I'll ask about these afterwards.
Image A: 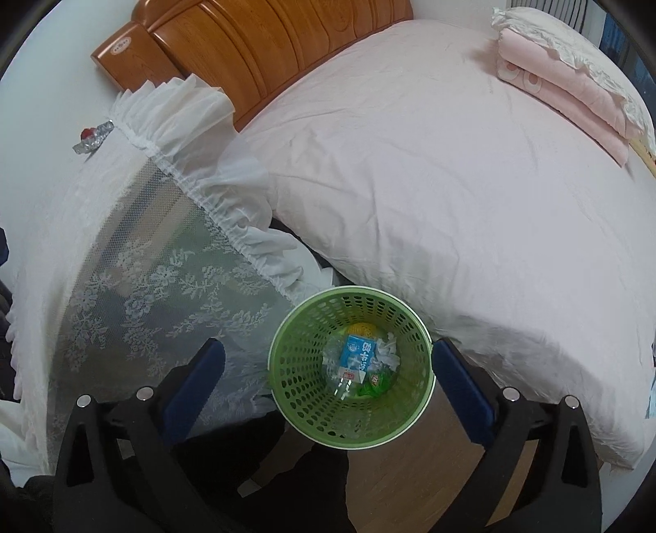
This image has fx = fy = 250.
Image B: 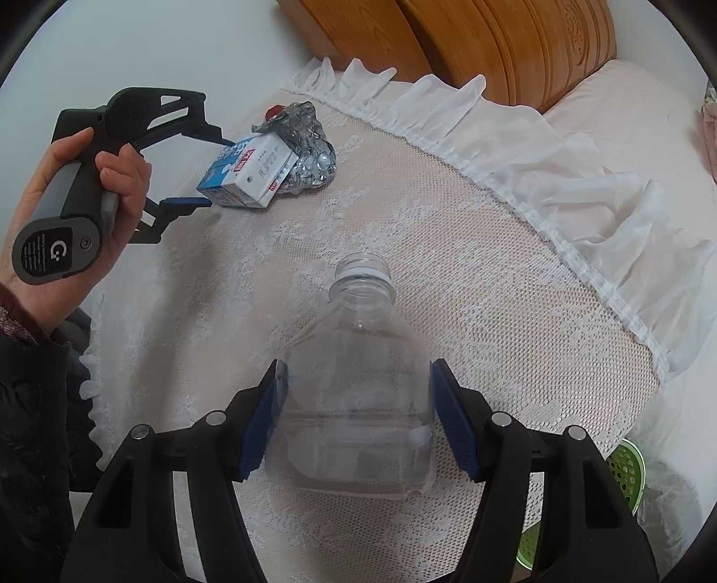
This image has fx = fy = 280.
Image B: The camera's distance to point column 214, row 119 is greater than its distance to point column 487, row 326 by 21.7 centimeters.
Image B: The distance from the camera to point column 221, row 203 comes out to 27.0 centimeters.
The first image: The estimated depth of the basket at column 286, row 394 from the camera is 39.3 centimeters.
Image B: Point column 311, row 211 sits 21.7 centimeters from the camera.
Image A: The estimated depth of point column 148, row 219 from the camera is 20.7 centimeters.
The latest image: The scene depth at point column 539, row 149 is 14.2 centimeters.
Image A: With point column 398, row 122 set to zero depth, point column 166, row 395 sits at -46.9 centimeters.
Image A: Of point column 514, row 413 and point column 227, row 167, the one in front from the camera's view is point column 514, row 413.
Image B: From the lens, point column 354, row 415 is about 9.2 centimeters away.
